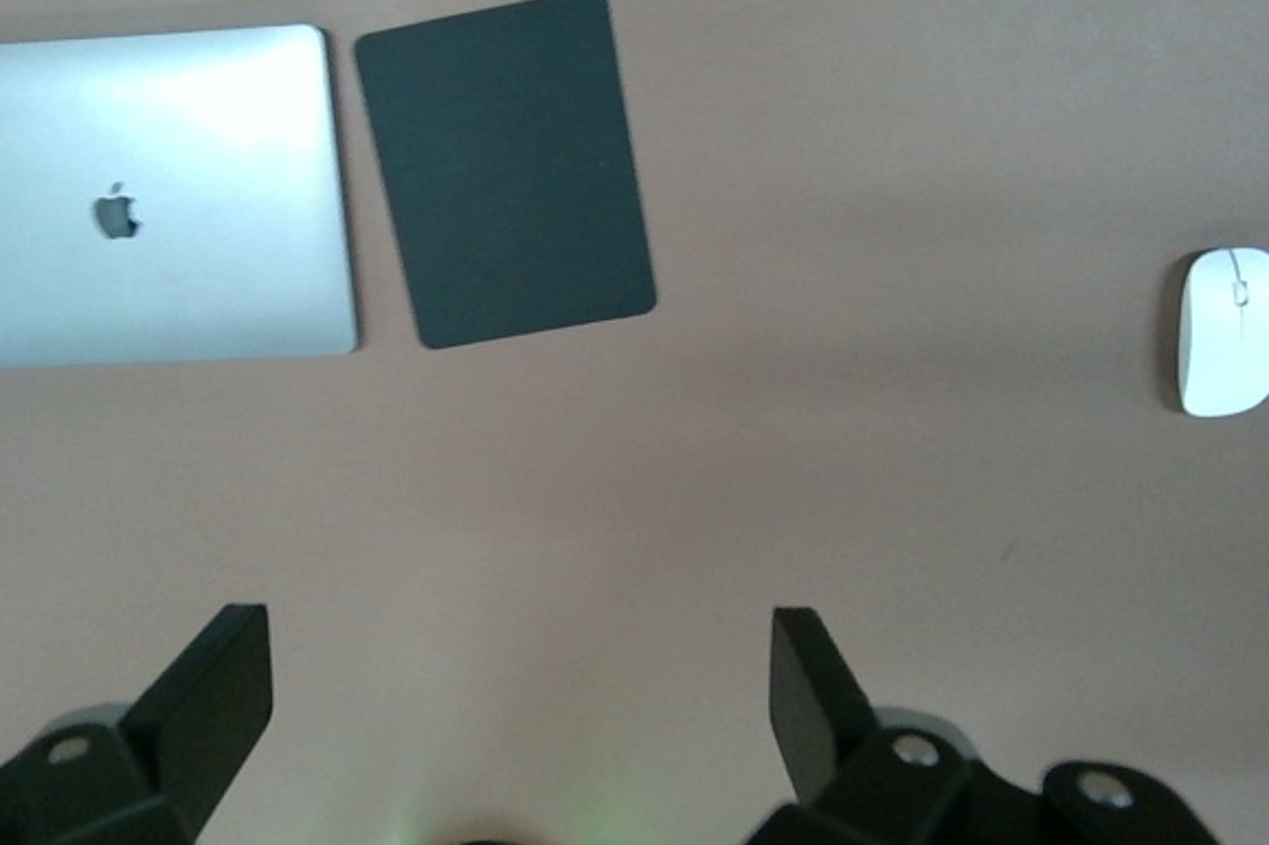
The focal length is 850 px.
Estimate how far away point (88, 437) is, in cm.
60.1
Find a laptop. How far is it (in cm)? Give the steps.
Location: (110, 200)
Opposite edges: (99, 39), (119, 361)
Apparent size = sqrt((119 - 99)**2 + (361 - 39)**2) = 323 px
Physical size ~ 21.1 cm
Depth = focal length * physical size / apparent size = 850 * 21.1 / 323 = 55.5 cm
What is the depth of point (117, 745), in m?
0.10
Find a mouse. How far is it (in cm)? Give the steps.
Location: (1221, 363)
Opposite edges: (1223, 249), (1223, 415)
Apparent size = 415 - 249 = 166 px
Physical size ~ 11.1 cm
Depth = focal length * physical size / apparent size = 850 * 11.1 / 166 = 56.8 cm
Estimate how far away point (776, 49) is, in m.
0.53
